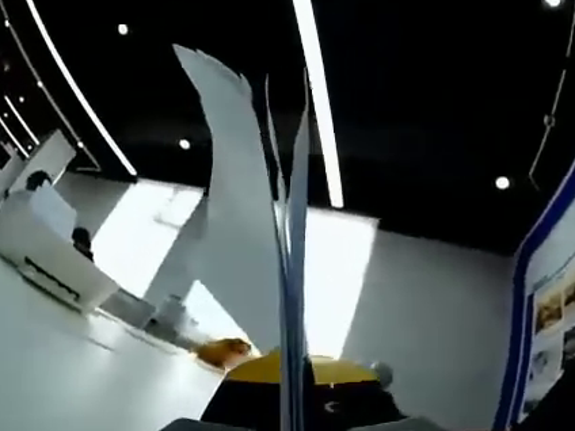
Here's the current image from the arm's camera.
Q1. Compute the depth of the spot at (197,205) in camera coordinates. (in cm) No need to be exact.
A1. 375 cm

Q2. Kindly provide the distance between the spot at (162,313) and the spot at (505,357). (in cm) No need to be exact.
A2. 314 cm

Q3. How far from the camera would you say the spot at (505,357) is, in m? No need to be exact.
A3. 1.75 m

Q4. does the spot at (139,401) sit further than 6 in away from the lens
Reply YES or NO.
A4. YES

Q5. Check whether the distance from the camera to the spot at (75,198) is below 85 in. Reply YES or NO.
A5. NO

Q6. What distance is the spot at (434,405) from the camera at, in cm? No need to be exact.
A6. 173 cm

